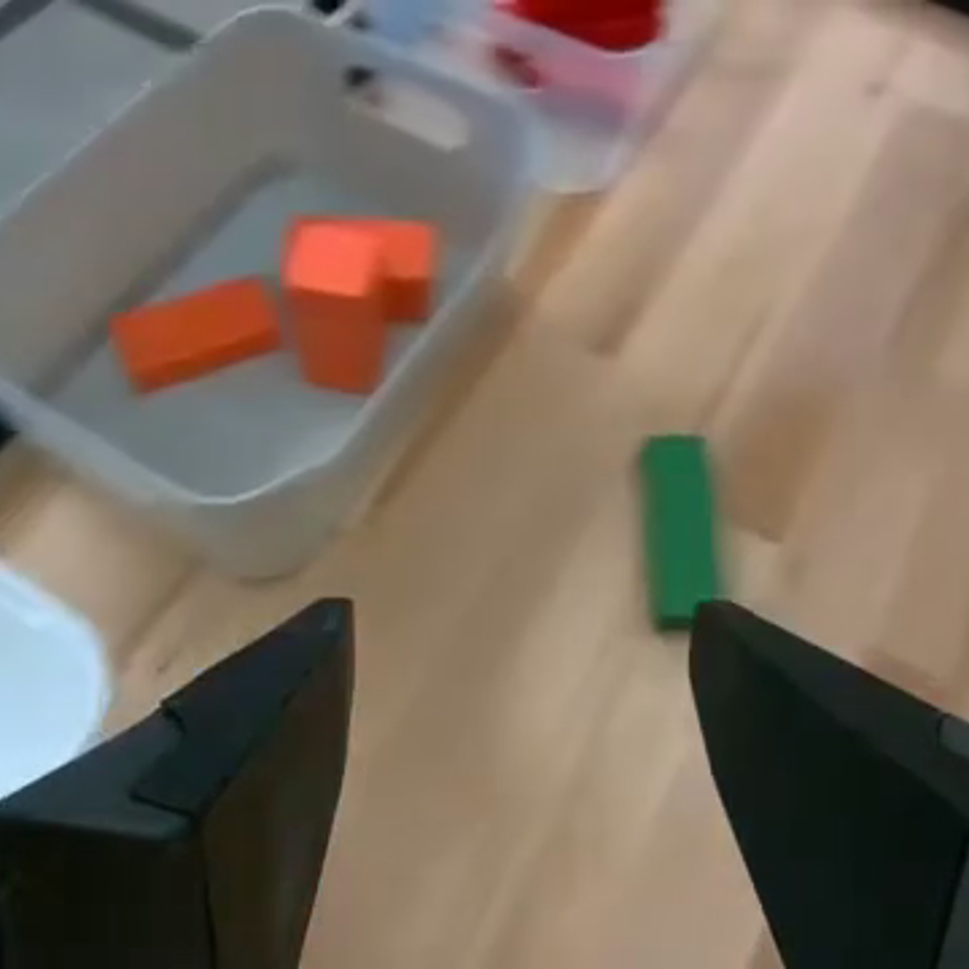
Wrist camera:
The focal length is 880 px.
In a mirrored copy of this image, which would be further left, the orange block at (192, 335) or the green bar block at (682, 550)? the green bar block
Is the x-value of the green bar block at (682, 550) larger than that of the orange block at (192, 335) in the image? yes
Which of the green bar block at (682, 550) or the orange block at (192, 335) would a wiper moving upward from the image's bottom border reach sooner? the green bar block
